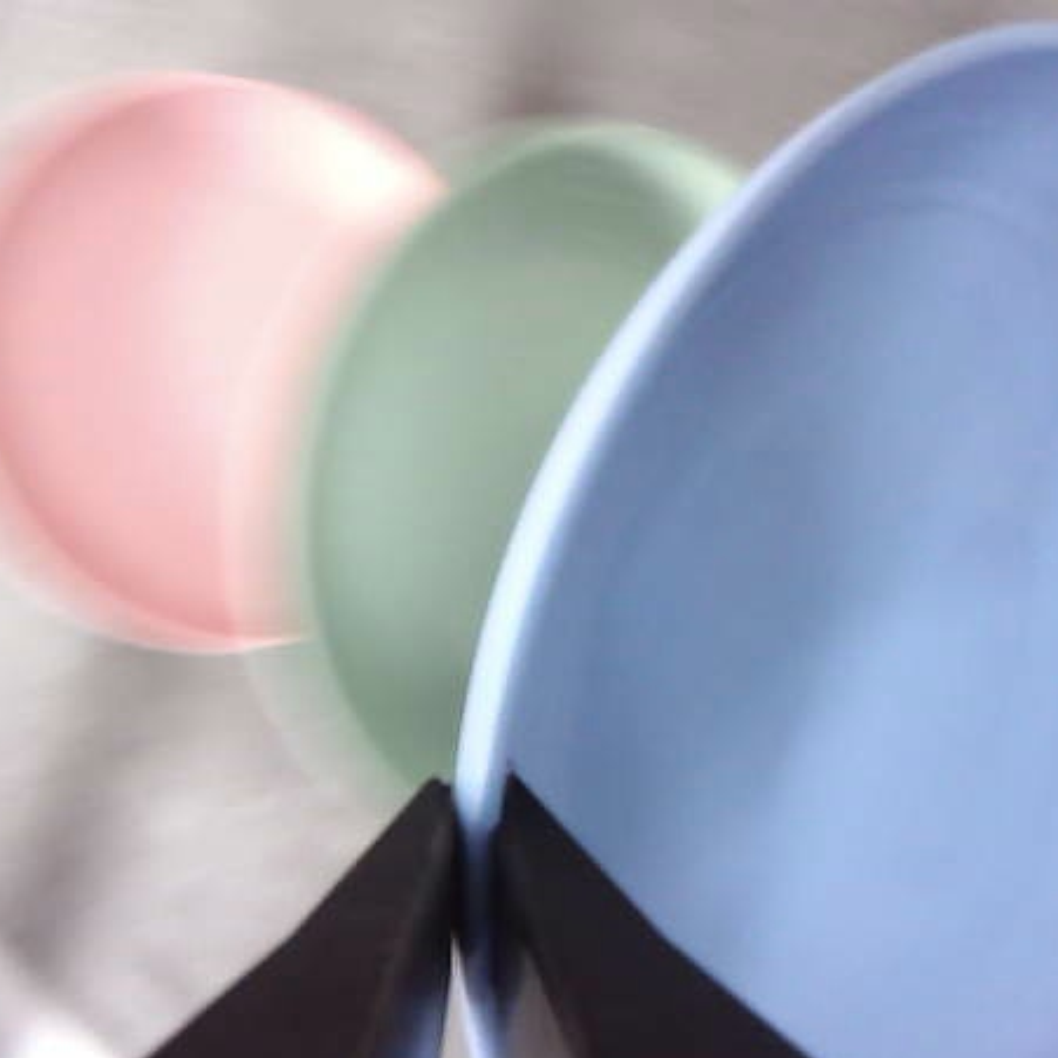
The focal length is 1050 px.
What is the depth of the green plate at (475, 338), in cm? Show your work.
Physical span ≈ 15.1 cm
Opposite edges: (333, 678), (601, 125)
Apparent span = sqrt((601 - 333)^2 + (678 - 125)^2) = 615 px
Distance = focal length * physical span / apparent span = 1050 * 15.1 / 615 = 25.8 cm
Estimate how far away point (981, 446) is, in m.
0.186
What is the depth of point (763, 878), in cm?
17.6
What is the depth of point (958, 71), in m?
0.136
